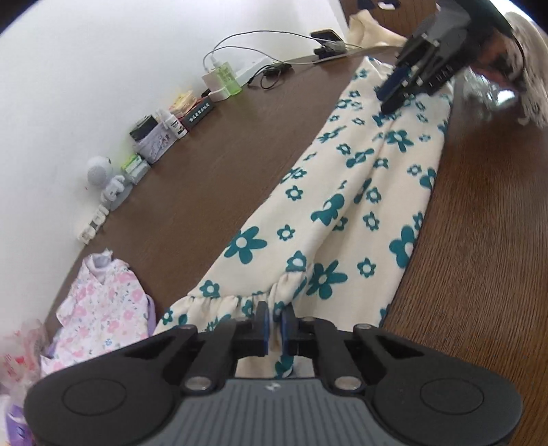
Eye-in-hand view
### Tell which is farther away: point [348, 63] or point [440, 103].
point [348, 63]

### Camera-to-point [84, 113] range? I need it in m. Round it. Just the number.
0.42

### point [474, 264] vs point [223, 32], which is further away
point [223, 32]

### From this vantage point, how far off is point [203, 129]? I need it in m. Round it. Just the number.
0.50

